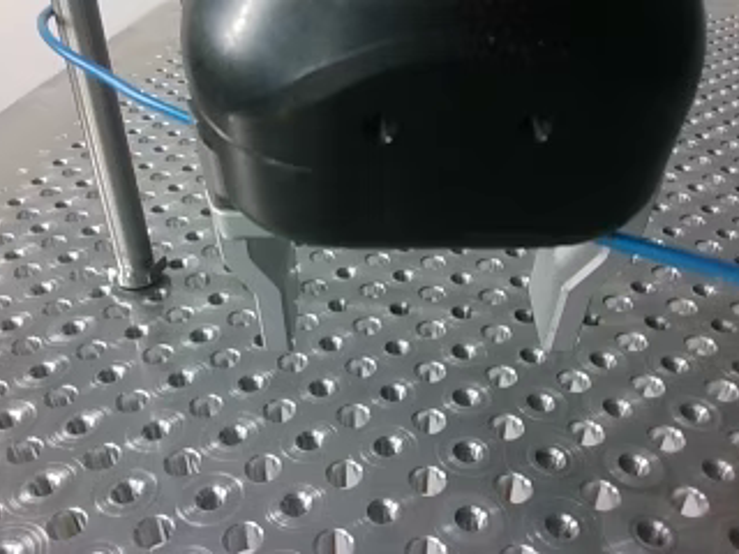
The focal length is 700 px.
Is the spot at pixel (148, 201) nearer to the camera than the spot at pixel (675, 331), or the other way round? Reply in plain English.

It's the spot at pixel (675, 331).

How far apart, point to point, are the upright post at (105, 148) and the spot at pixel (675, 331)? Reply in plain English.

Approximately 7.2 inches.

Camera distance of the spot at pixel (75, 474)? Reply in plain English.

6.6 inches.

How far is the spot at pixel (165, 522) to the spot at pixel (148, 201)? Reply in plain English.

That's roughly 6.5 inches.

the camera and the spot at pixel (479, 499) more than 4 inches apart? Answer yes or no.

yes

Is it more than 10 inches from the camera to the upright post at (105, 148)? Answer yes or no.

no

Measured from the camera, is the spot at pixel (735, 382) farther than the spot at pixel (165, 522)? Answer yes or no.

yes

